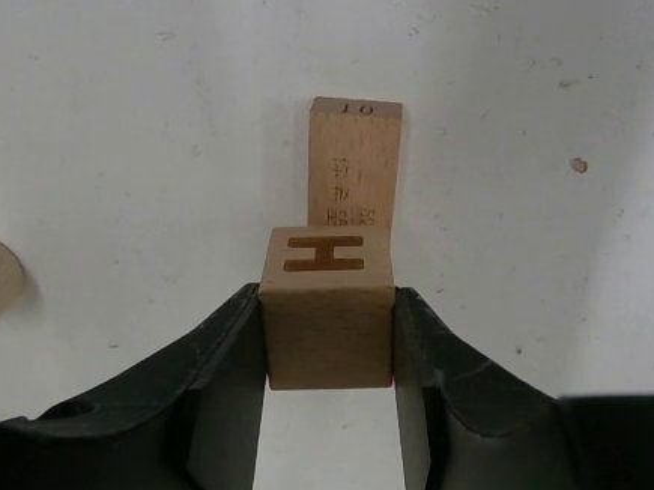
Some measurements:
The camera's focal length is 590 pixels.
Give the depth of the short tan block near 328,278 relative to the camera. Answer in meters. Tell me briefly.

The range from the camera to the short tan block near 328,278 is 0.133 m.

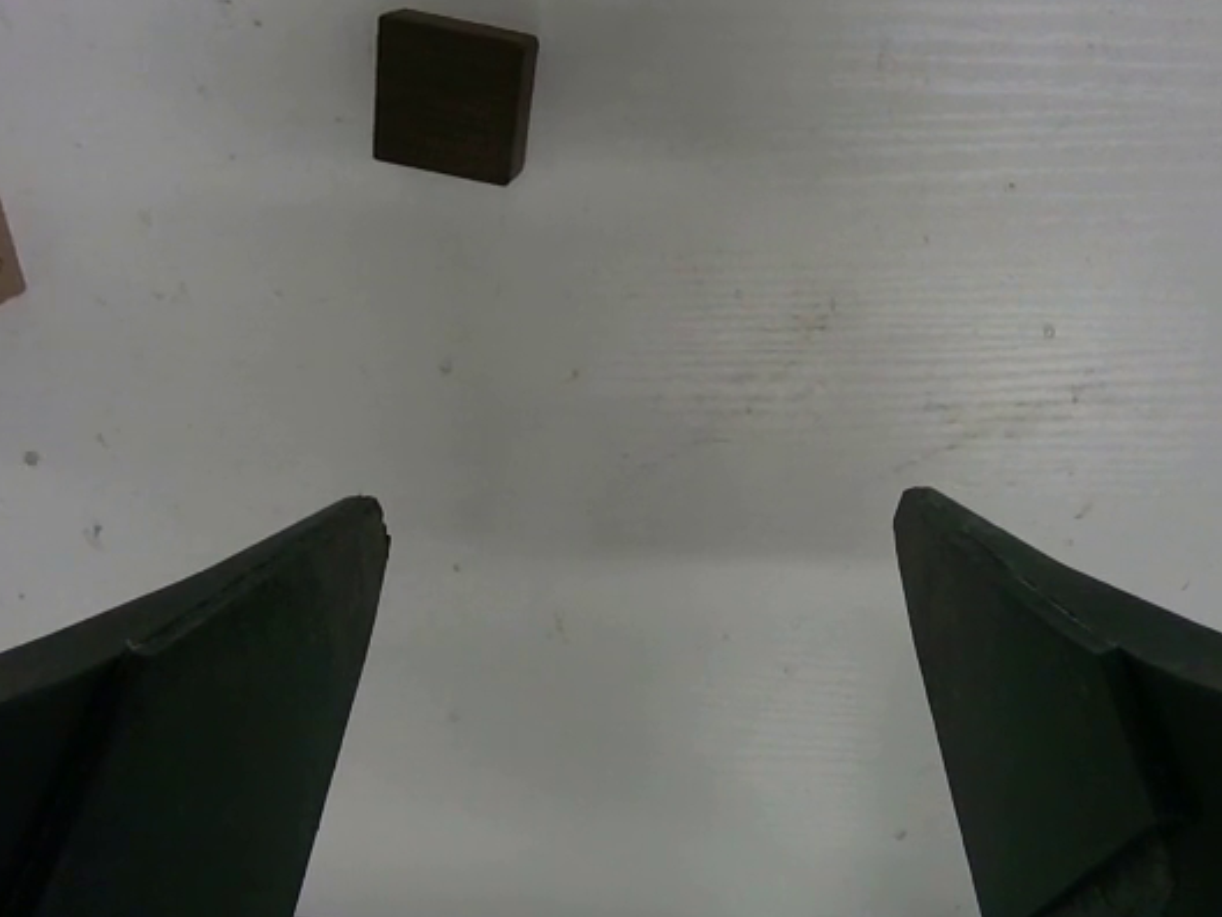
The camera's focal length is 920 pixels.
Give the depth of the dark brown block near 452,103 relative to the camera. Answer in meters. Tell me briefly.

The range from the camera to the dark brown block near 452,103 is 0.185 m.

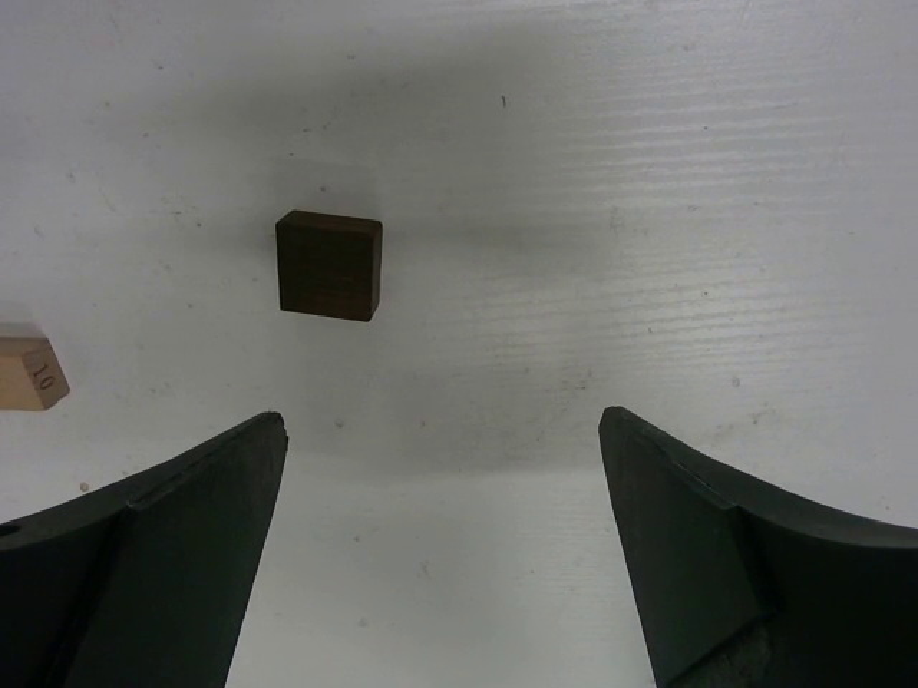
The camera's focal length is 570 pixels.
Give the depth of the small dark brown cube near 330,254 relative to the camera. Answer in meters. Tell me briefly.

The range from the camera to the small dark brown cube near 330,254 is 0.170 m.

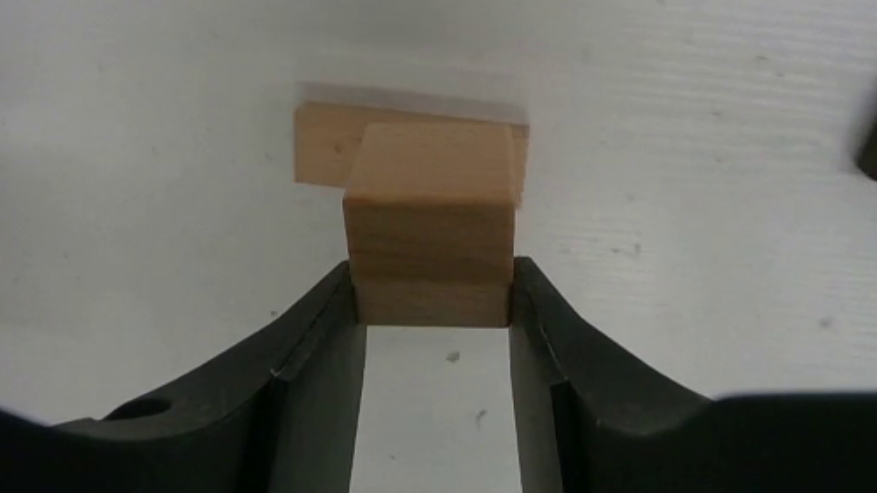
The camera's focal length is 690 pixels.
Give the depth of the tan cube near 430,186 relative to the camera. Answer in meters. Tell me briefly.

The range from the camera to the tan cube near 430,186 is 0.129 m.

